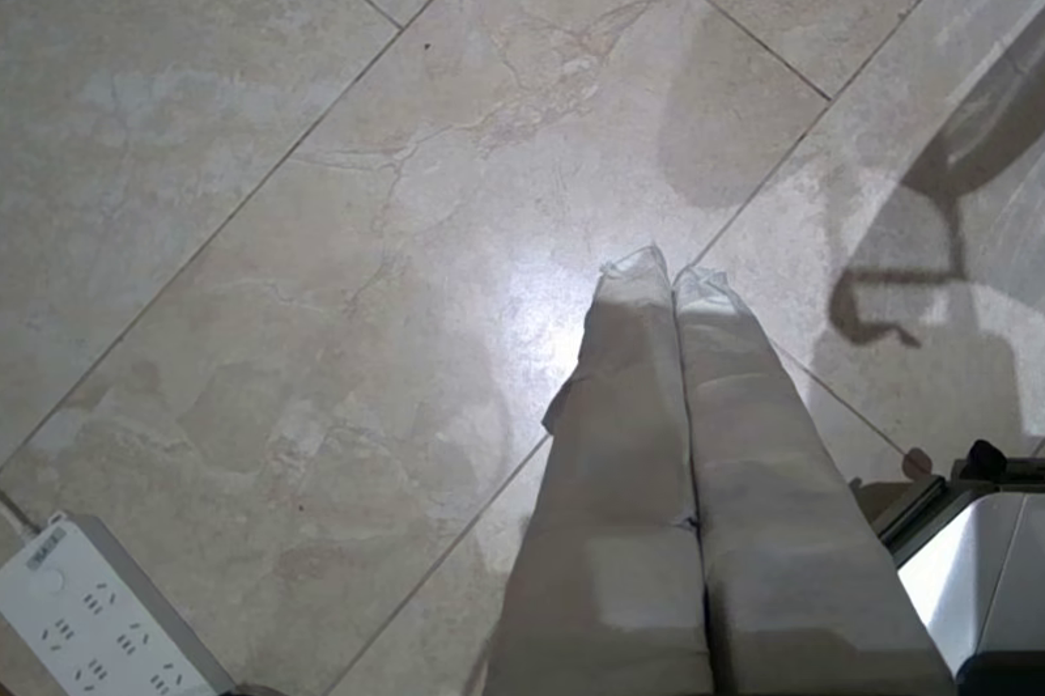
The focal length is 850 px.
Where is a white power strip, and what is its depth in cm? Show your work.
Position in the image: (101, 632)
Edge pixels: (53, 674), (157, 590)
Size in the image = √((157 − 53)² + (674 − 590)²) = 134 px
Real size ≈ 10.6 cm
Distance from the camera = focal length × real size ÷ size in the image = 850 × 10.6 ÷ 134 = 67.2 cm
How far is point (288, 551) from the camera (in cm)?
72.4
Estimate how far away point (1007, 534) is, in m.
0.483
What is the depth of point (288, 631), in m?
0.719
